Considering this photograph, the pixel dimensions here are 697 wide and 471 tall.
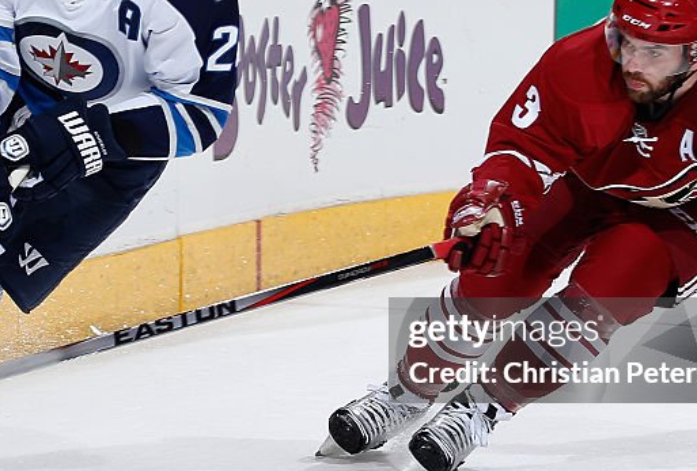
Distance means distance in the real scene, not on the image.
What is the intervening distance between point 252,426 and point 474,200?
1516mm

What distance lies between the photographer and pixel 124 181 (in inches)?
292

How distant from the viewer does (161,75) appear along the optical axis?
7215mm

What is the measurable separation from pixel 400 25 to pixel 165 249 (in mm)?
1897

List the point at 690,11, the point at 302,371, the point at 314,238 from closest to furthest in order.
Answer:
the point at 690,11
the point at 302,371
the point at 314,238

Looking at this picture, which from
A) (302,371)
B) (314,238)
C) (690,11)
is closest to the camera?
(690,11)

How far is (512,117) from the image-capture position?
748 centimetres

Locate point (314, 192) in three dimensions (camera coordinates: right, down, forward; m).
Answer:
(-0.10, -0.12, 11.95)

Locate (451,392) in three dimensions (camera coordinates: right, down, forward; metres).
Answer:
(0.20, 0.31, 8.25)

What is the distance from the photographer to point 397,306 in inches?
444

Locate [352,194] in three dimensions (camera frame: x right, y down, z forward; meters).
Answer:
(0.01, -0.12, 12.25)

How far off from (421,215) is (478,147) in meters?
0.46

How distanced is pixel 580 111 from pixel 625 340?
3132 millimetres

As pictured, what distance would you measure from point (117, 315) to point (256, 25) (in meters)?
1.20

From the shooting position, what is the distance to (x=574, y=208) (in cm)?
785

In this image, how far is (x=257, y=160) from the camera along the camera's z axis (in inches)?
451

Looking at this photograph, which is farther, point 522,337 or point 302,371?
point 302,371

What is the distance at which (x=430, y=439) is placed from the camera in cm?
761

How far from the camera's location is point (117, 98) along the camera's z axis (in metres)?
7.42

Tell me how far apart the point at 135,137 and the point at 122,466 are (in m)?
1.00

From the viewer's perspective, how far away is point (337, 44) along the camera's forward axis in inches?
471

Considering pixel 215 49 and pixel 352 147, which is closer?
pixel 215 49

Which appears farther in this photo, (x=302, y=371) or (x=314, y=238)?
(x=314, y=238)
